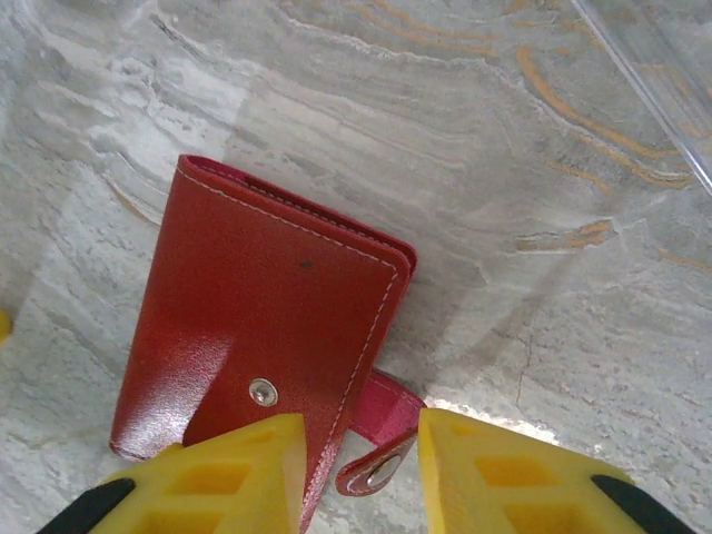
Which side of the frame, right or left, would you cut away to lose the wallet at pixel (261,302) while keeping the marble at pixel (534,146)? Left
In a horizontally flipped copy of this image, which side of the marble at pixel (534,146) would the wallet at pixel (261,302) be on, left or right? Right
